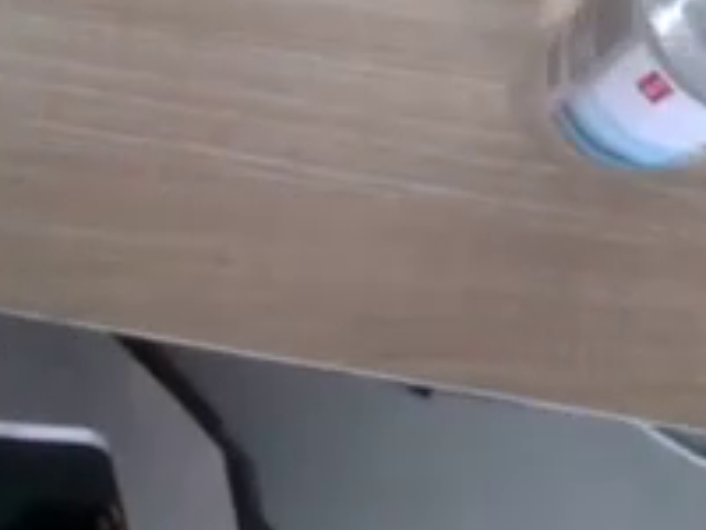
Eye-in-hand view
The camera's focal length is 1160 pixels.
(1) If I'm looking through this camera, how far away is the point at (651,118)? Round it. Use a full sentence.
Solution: The point at (651,118) has a depth from the camera of 26 cm.
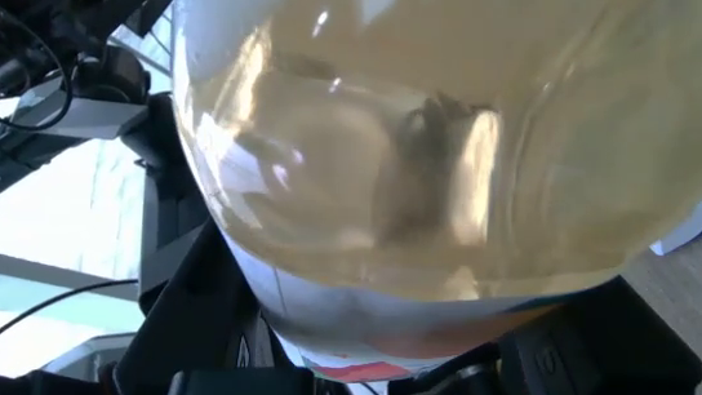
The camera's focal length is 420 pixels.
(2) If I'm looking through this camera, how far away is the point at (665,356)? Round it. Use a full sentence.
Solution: The point at (665,356) has a depth from the camera of 7 cm.
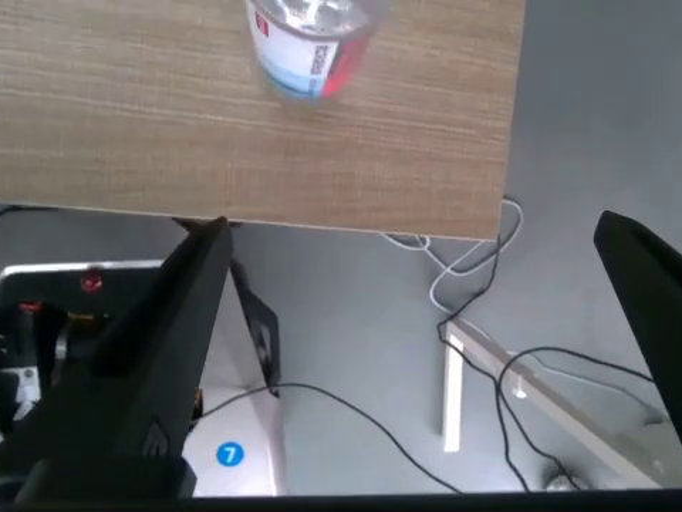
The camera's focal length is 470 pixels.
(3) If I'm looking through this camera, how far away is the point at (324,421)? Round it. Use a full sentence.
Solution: The point at (324,421) has a depth from the camera of 116 cm.
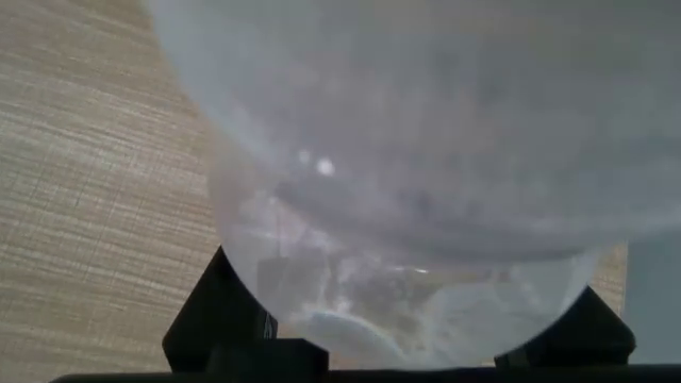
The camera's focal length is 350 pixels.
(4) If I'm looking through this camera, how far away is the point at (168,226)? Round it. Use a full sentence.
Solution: The point at (168,226) has a depth from the camera of 19 cm.
